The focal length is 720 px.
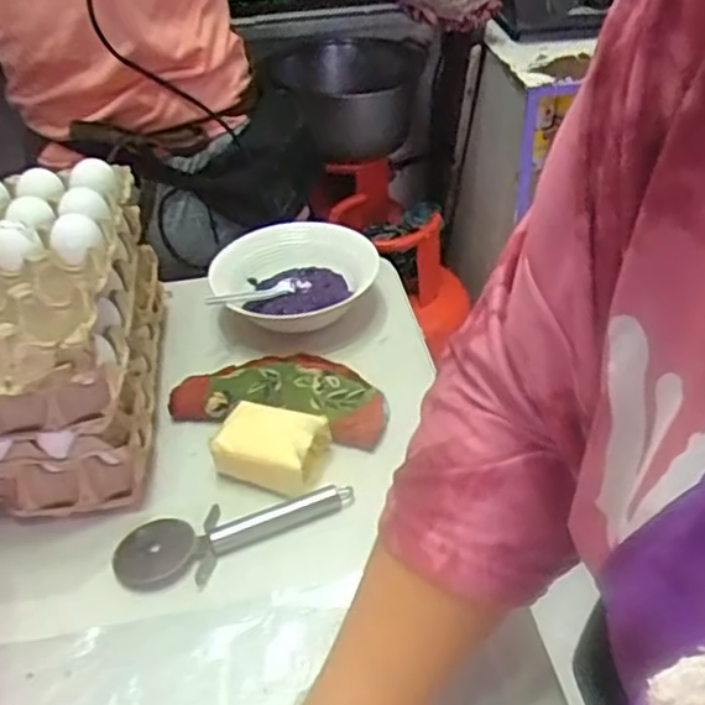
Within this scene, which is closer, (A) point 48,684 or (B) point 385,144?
(A) point 48,684

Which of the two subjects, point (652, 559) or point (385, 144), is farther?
point (385, 144)

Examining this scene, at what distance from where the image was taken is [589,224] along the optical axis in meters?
0.26

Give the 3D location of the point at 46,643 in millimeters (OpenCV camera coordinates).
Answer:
(-213, 202, 504)

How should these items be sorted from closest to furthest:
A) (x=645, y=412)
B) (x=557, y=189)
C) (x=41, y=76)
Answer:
(x=645, y=412), (x=557, y=189), (x=41, y=76)

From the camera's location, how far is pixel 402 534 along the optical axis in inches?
14.43

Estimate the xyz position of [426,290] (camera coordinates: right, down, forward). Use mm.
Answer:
(134, -114, 1320)

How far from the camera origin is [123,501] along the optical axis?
58.9 cm

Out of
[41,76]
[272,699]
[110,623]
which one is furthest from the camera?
[41,76]

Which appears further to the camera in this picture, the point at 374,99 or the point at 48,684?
the point at 374,99

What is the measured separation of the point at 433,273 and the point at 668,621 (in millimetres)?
1125

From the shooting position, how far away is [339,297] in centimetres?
77.6

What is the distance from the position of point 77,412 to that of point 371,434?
9.39 inches

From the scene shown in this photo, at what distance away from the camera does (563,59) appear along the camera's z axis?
1.22m

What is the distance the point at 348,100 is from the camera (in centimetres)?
134.0

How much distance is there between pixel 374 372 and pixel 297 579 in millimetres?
240

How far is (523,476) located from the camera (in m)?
0.35

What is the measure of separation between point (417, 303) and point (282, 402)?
715 mm

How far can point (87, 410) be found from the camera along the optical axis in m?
0.52

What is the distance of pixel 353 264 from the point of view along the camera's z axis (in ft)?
2.58

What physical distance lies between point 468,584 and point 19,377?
0.31 meters

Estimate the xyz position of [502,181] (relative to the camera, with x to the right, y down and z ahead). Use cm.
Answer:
(34.4, -39.2, 166.0)

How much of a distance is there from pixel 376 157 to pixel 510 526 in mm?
1274
